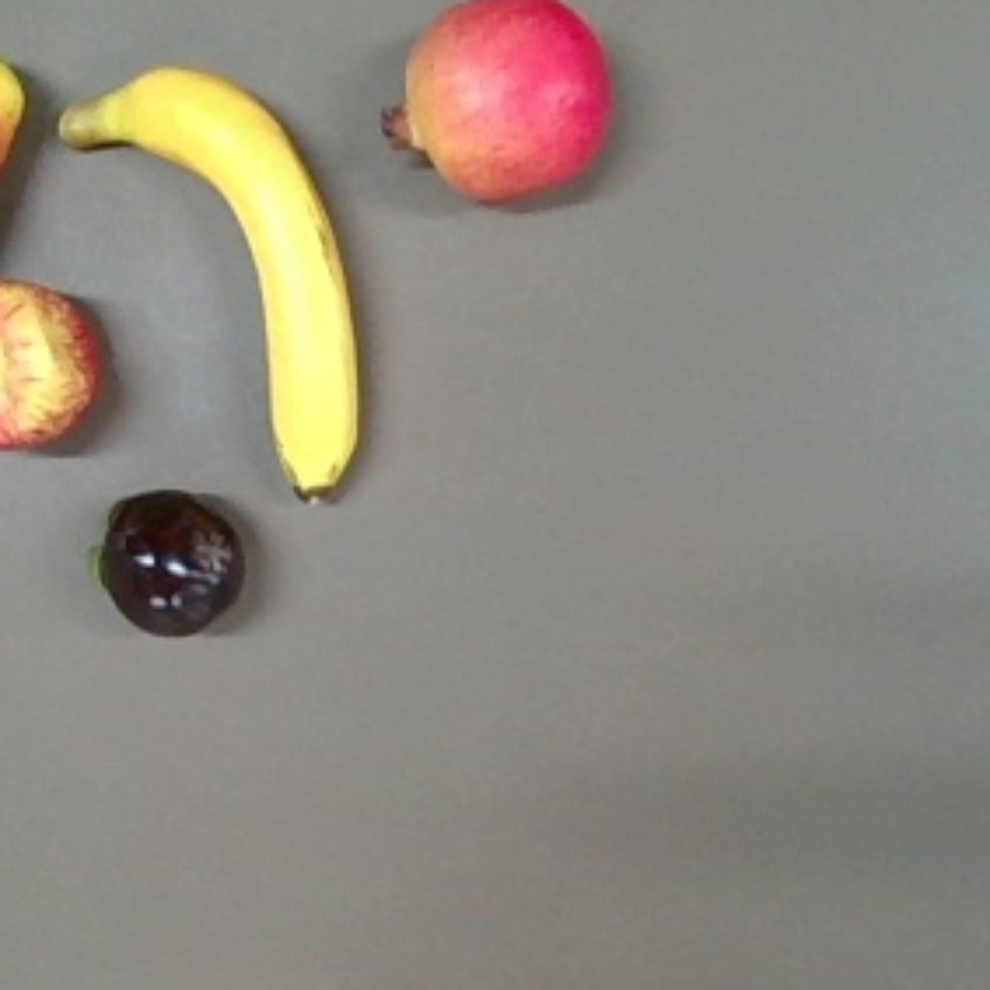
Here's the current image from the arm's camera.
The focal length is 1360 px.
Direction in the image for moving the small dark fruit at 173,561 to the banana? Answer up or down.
up
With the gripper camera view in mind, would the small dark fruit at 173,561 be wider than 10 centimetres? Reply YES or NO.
NO
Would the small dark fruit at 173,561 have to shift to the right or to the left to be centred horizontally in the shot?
right
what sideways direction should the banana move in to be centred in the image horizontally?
right
